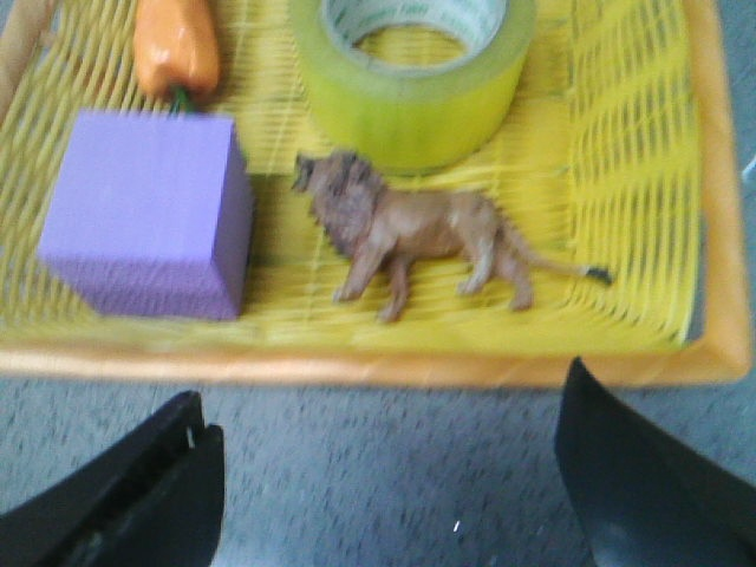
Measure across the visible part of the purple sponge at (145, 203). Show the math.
Actual size ≈ 7.9 cm
Opposite edges: (141, 314), (150, 113)
Apparent size = sqrt((150 - 141)^2 + (314 - 113)^2) = 201 px
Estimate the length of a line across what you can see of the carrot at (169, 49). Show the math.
Actual size ≈ 3.9 cm
Opposite edges: (134, 49), (217, 49)
Apparent size = 217 - 134 = 83 px
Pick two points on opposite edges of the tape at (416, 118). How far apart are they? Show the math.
Actual size ≈ 9.6 cm
Opposite edges: (305, 86), (515, 86)
Apparent size = 515 - 305 = 210 px
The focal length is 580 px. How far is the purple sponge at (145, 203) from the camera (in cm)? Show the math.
Distance from the camera = focal length * actual size / apparent size = 580 * 7.9 / 201 = 22.8 cm
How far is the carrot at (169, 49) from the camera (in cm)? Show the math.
Distance from the camera = focal length * actual size / apparent size = 580 * 3.9 / 83 = 27.3 cm
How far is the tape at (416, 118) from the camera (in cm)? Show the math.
Distance from the camera = focal length * actual size / apparent size = 580 * 9.6 / 210 = 26.5 cm
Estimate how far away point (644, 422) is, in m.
0.094
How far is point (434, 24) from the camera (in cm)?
32.1
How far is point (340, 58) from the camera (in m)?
0.251
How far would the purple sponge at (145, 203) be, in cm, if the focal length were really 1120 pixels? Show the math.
Distance from the camera = focal length * actual size / apparent size = 1120 * 7.9 / 201 = 44.0 cm
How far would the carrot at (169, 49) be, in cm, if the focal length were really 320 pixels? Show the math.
Distance from the camera = focal length * actual size / apparent size = 320 * 3.9 / 83 = 15.0 cm
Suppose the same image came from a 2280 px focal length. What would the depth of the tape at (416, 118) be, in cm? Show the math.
Distance from the camera = focal length * actual size / apparent size = 2280 * 9.6 / 210 = 104.2 cm
